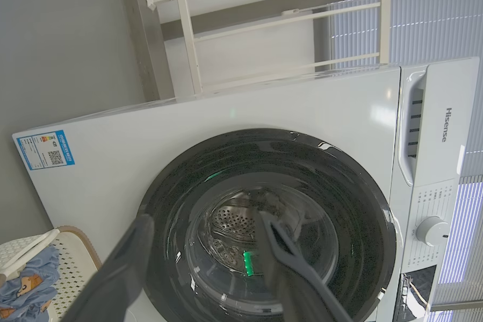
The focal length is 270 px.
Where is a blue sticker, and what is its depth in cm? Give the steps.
Location: (46, 150)
Endpoints: (42, 133), (48, 167)
Size in the image = √((48 - 42)² + (167 - 133)²) = 35 px
Physical size ≈ 6.3 cm
Distance from the camera = focal length × physical size / size in the image = 270 × 6.3 / 35 = 48.6 cm
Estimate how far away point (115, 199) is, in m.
0.503
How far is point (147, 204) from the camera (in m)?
0.455
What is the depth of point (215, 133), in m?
0.426
